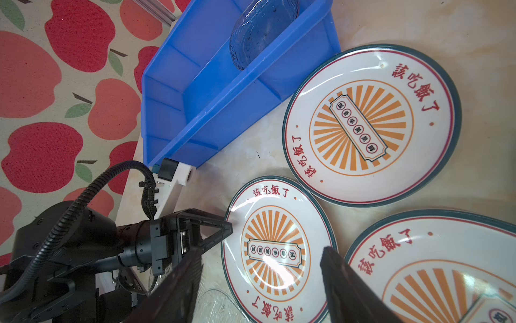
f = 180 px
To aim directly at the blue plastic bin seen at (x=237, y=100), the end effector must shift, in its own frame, up.
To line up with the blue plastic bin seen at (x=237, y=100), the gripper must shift left.
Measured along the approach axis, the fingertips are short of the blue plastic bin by 19.6 centimetres.
